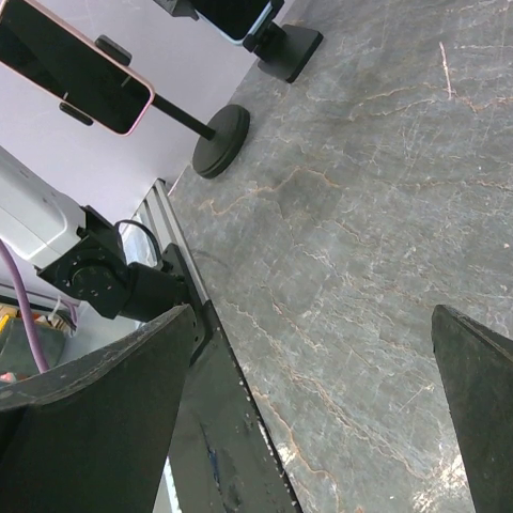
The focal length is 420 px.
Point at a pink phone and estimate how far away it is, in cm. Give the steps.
Pixel: (70, 64)
Endpoints: (51, 92), (86, 37)
Size in the image = √((86 - 51)² + (92 - 37)²) = 65 px
True size ≈ 6.9 cm
Distance = focal length · true size / size in the image = 420 · 6.9 / 65 = 44.6 cm
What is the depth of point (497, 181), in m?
0.270
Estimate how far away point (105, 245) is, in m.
0.405
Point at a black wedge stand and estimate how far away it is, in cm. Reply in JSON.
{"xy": [289, 48], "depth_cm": 53.6}
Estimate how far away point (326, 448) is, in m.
0.285
